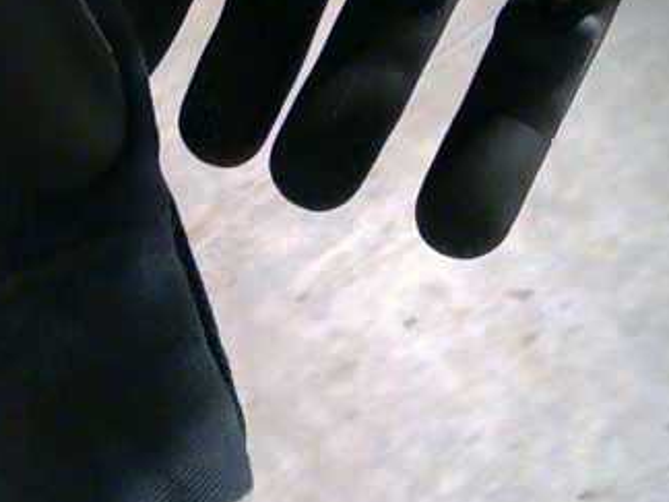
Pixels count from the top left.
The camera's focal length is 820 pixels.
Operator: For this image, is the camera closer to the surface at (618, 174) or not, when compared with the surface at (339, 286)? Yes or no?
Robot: No
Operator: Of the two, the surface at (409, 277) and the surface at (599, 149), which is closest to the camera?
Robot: surface at (409, 277)
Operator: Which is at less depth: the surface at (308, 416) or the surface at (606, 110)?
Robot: surface at (308, 416)
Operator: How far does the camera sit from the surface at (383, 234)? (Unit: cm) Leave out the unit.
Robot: 91.0
